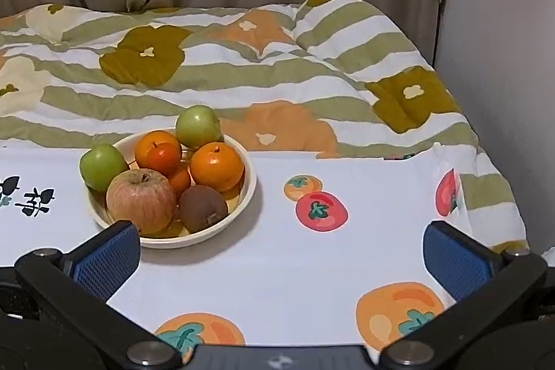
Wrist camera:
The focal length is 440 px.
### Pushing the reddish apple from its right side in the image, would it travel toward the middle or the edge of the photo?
the edge

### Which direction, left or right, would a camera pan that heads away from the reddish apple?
right

